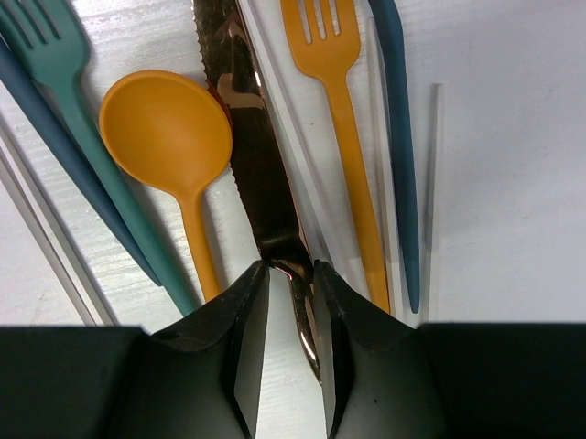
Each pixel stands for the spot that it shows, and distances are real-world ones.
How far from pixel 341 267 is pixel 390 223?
0.028 m

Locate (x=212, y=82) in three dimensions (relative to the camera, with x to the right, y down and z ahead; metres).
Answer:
(-0.025, -0.044, 0.117)

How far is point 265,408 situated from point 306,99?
0.161 m

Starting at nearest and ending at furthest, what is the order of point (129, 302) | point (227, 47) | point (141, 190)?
point (227, 47) < point (141, 190) < point (129, 302)

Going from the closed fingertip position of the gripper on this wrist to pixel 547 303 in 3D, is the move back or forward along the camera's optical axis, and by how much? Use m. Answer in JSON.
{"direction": "forward", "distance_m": 0.023}

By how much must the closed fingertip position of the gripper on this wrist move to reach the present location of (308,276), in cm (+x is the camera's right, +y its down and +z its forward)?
(0.7, 0.3, 0.0)

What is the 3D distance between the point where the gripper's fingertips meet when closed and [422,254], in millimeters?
58

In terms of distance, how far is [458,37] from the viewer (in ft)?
0.390

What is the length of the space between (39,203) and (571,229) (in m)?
0.219

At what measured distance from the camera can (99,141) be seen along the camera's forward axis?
124mm

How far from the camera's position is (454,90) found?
4.97 inches

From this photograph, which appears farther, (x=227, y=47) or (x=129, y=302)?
(x=129, y=302)

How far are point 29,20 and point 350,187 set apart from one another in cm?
11.6

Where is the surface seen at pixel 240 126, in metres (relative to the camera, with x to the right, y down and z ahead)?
(-0.017, -0.031, 0.123)

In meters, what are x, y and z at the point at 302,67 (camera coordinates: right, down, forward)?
(0.004, -0.050, 0.118)

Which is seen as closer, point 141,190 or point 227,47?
point 227,47

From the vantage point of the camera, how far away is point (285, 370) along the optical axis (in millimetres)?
182

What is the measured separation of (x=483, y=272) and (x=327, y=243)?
0.074 m

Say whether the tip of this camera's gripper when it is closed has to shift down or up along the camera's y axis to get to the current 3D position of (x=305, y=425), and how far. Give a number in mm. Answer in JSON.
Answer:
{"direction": "down", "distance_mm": 97}

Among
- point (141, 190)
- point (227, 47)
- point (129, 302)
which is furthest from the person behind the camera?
point (129, 302)

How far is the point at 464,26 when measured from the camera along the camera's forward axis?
0.118 metres

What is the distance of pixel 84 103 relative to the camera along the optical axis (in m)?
0.121

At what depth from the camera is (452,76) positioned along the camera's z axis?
12.4 cm

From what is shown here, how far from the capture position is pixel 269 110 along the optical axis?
126 mm

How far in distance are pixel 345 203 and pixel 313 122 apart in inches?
1.36

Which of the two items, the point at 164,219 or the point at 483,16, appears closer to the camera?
the point at 483,16

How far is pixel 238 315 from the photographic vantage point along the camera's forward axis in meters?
0.088
